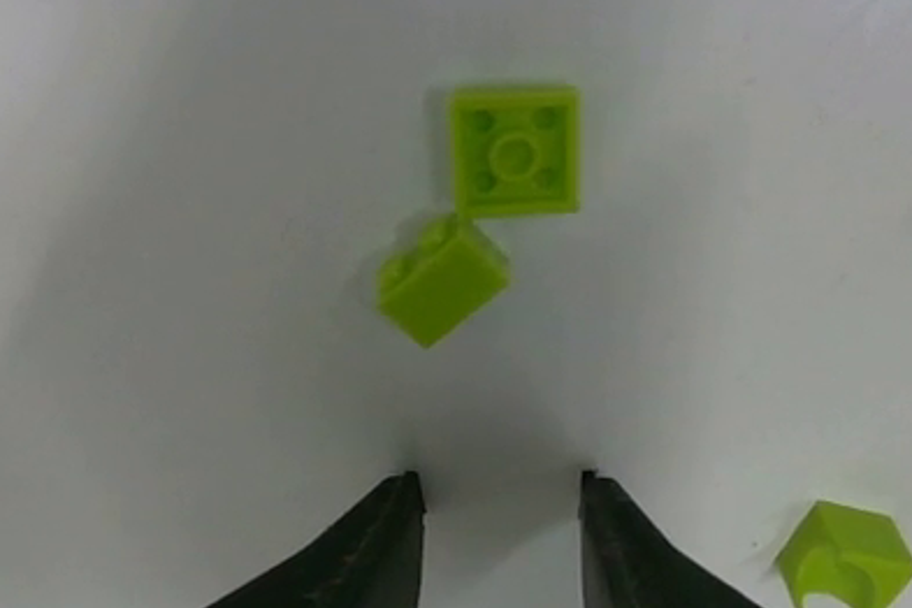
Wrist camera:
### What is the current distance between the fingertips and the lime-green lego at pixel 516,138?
I estimate 2.4 inches.

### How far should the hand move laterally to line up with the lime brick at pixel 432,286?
I'd say 0.3 inches to the left.

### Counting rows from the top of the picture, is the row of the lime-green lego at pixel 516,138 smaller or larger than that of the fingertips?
The row number is smaller for the lime-green lego at pixel 516,138.

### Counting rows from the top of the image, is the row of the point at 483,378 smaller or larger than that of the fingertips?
The row number is smaller for the point at 483,378.

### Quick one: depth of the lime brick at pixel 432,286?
About 4.8 inches from the camera.

